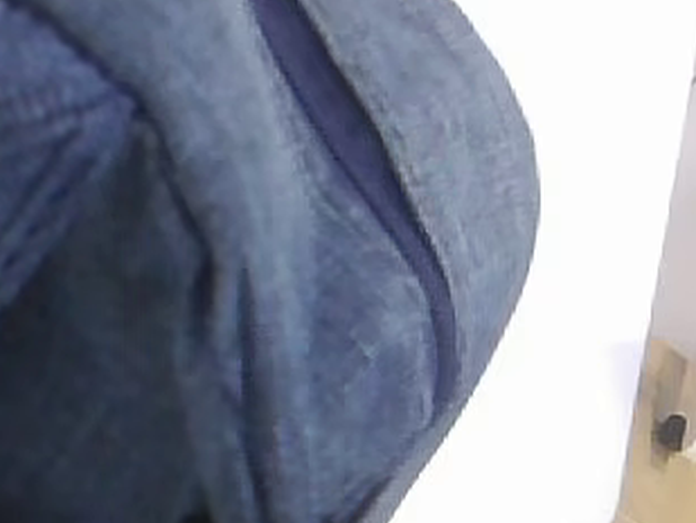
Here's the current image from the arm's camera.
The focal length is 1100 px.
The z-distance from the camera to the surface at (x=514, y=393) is 0.461 metres.
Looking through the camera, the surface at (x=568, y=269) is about 0.529 metres away.
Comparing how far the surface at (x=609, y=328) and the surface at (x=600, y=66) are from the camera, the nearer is the surface at (x=609, y=328).
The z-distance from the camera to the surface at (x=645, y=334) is 0.538 metres.
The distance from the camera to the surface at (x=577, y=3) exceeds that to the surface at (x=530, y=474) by 0.232 metres.
